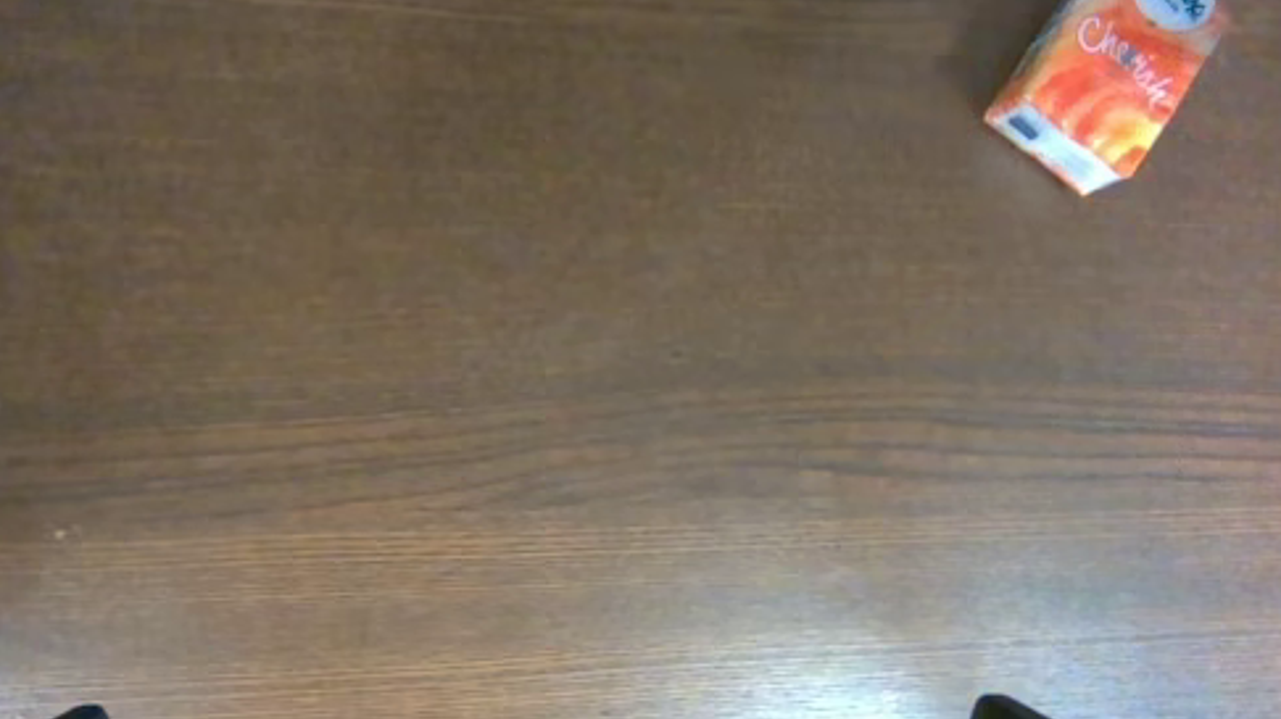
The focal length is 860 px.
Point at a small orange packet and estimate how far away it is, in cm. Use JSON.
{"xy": [1105, 75], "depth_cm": 30.6}
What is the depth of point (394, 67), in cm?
29.1
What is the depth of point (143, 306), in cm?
28.3
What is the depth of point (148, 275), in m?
0.283
